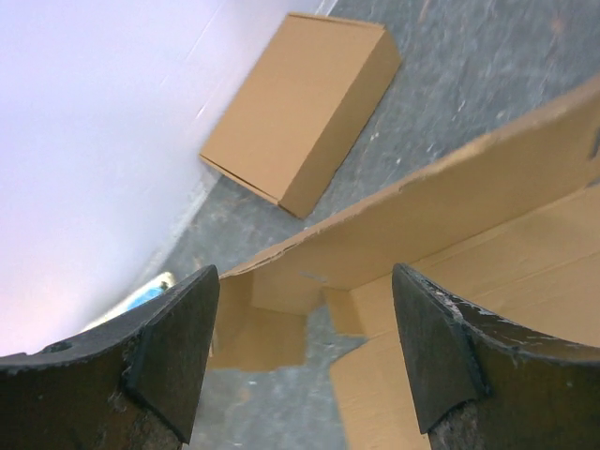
what is the distance from camera to point column 522, row 26 minus the distance to point column 240, row 356
Use cm.
=> 9.4
Do you think point column 364, row 423 or point column 262, row 32 is closer to the camera?
=> point column 364, row 423
What's the camera's distance to point column 465, row 433 in cm?
=> 8.1
Find the depth of point column 127, row 92. Use cm.
=> 46.1
